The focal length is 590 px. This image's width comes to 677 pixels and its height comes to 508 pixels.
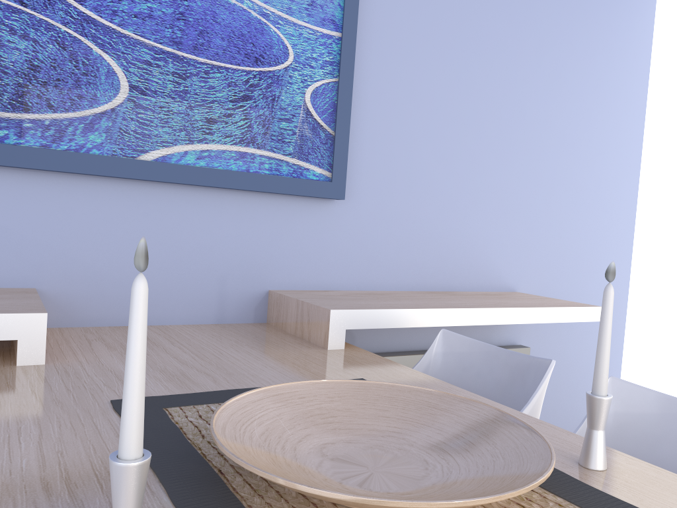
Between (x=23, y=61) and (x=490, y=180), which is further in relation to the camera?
(x=490, y=180)

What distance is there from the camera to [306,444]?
0.93 m

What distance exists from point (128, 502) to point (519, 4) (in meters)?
2.72

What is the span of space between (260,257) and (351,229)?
398 mm

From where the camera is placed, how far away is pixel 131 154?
1.81m

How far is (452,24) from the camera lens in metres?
2.50

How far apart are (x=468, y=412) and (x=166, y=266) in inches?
49.7

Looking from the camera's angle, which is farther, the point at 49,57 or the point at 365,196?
the point at 365,196

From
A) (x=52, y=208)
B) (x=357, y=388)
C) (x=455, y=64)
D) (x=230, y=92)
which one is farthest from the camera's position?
(x=455, y=64)

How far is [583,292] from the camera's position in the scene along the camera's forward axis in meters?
3.07

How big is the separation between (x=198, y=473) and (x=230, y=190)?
1336mm

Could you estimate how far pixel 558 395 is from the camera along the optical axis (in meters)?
3.03

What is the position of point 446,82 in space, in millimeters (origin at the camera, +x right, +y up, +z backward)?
(461, 732, -2503)

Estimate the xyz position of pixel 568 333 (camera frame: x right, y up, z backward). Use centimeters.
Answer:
(119, -41, -304)

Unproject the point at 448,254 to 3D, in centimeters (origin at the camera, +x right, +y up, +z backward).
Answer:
(48, 0, -258)

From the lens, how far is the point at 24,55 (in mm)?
1649

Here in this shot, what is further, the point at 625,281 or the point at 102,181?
the point at 625,281

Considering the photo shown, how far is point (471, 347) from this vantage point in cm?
180

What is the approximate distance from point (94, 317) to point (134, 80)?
75 cm

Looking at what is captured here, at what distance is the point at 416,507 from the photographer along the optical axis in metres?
0.63

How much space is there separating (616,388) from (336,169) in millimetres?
1227

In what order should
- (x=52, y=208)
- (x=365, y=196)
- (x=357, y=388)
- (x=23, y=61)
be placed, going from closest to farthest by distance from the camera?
(x=357, y=388), (x=23, y=61), (x=52, y=208), (x=365, y=196)

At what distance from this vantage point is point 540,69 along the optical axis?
2784mm
